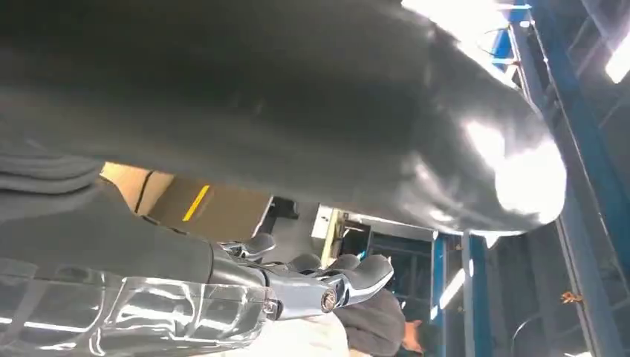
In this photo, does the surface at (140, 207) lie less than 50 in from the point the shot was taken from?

Yes.

